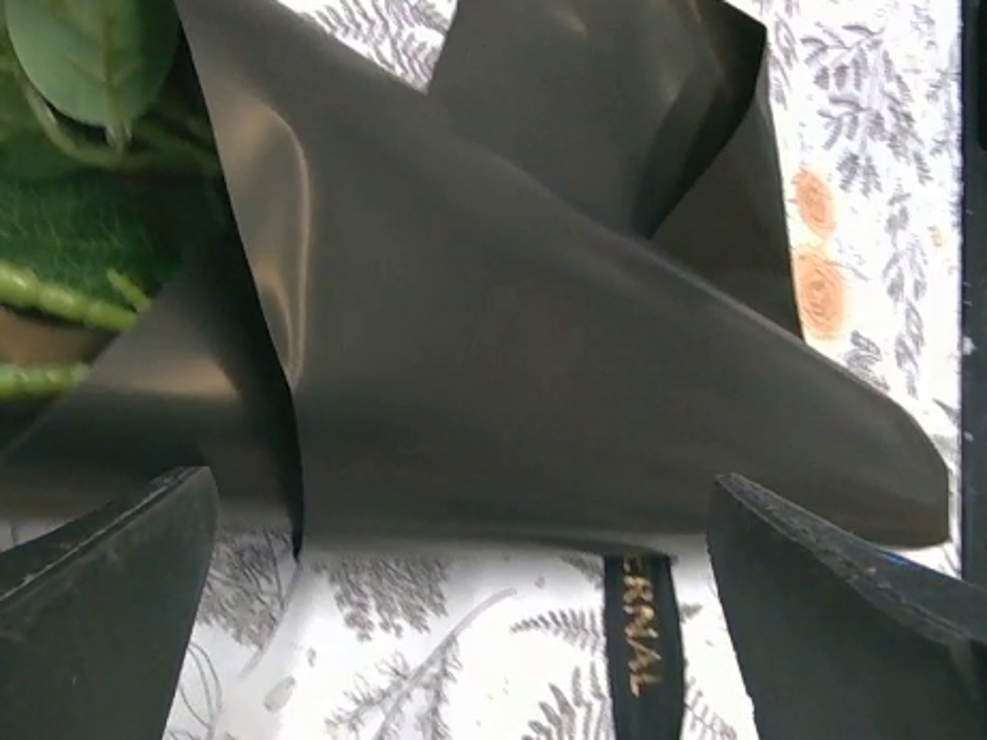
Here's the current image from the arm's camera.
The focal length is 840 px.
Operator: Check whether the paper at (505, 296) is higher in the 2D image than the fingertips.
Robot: Yes.
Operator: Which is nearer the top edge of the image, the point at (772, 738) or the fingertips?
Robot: The fingertips.
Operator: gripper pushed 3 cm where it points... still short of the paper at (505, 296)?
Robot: Yes.
